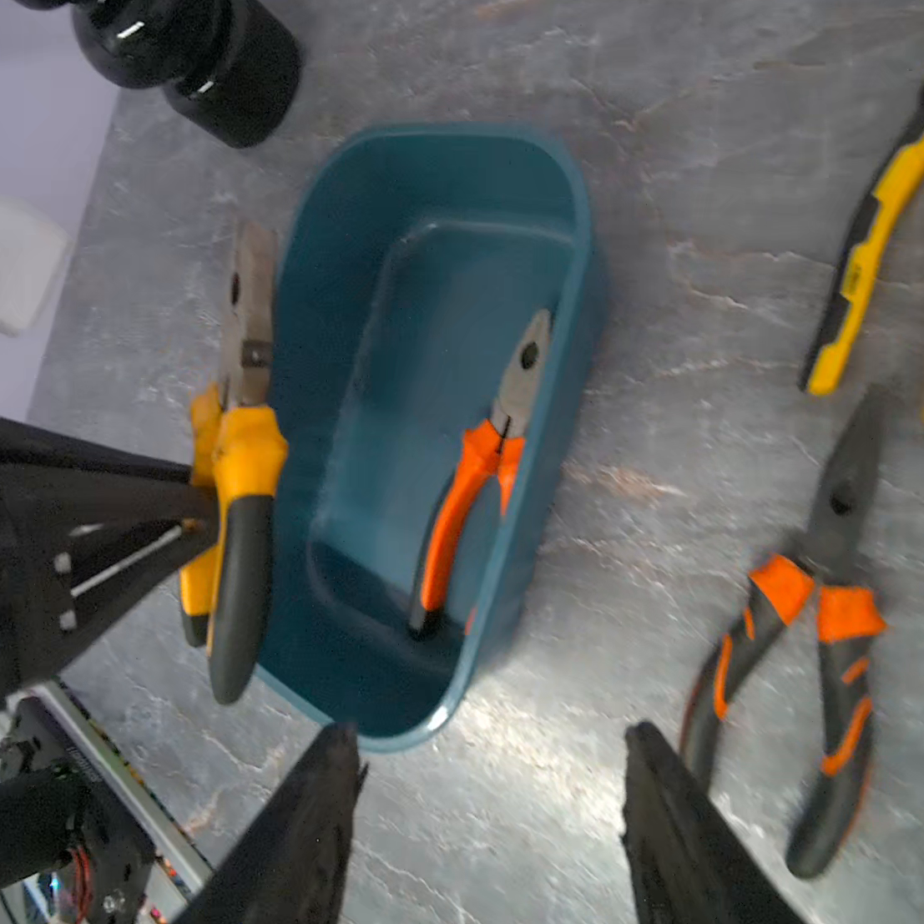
**Sorting the orange-handled pliers at (492, 446) and the yellow-handled pliers at (241, 449) by pixel x in descending order, which comes first, the yellow-handled pliers at (241, 449) or the orange-handled pliers at (492, 446)?
a) the yellow-handled pliers
b) the orange-handled pliers**
b

**If the orange-handled pliers at (492, 446) were pulled directly toward the yellow-handled pliers at (241, 449), would it move to the right or left in the image?
a) left
b) right**
a

